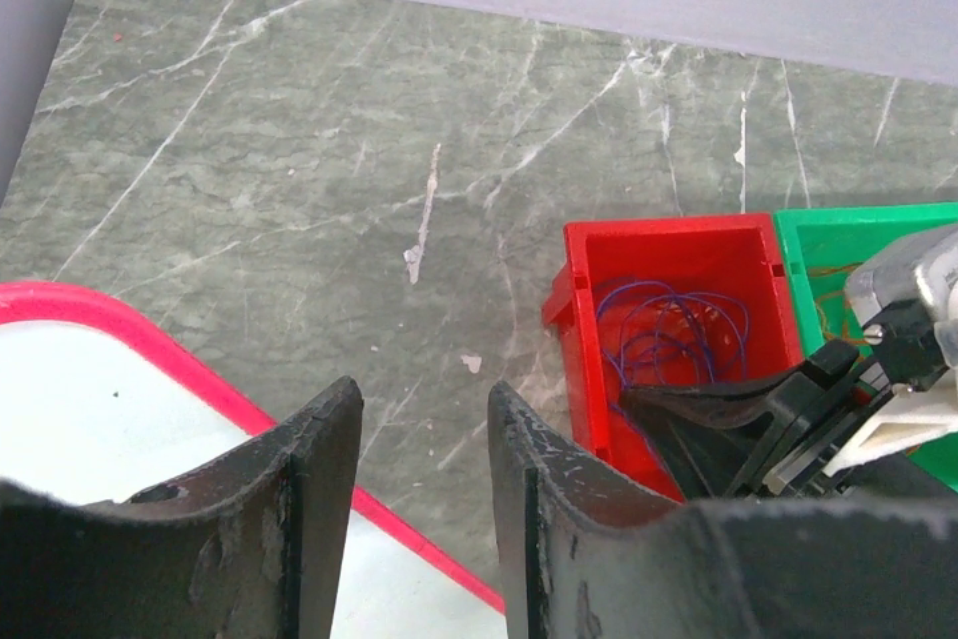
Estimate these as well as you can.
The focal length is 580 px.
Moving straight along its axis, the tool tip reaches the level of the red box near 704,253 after 16.9 cm.
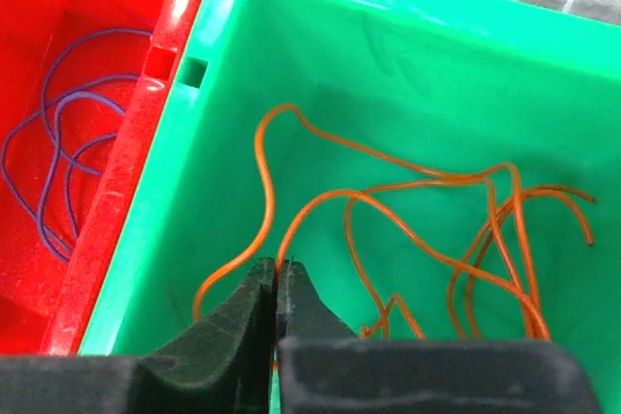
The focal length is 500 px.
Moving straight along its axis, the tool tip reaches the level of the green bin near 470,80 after 2.4 cm.
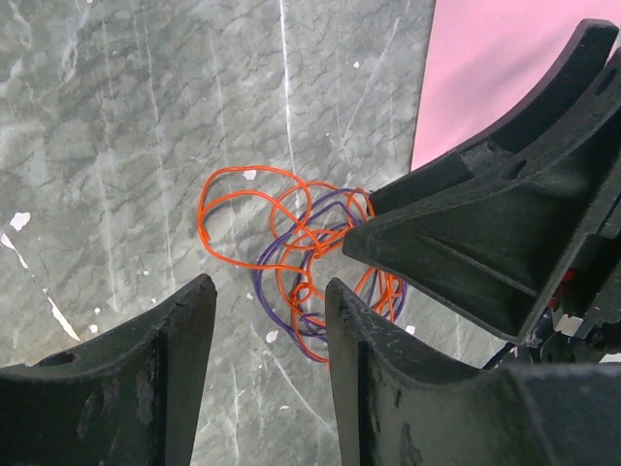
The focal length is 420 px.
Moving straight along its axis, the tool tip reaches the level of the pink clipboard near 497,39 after 22.7 cm.
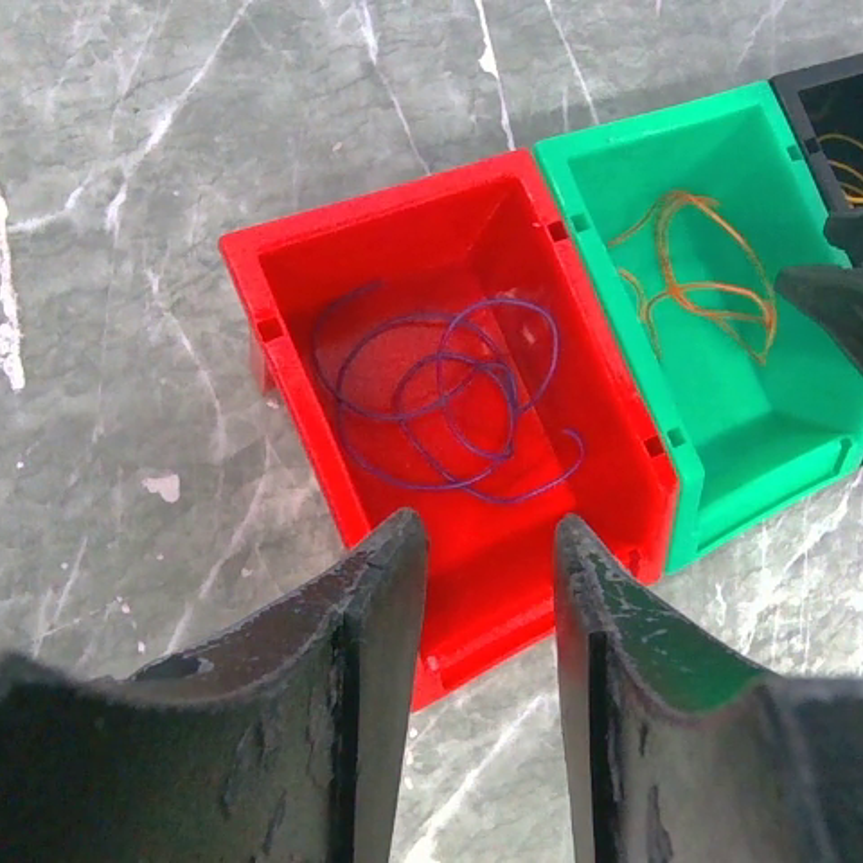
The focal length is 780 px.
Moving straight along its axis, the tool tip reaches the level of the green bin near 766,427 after 17.2 cm.
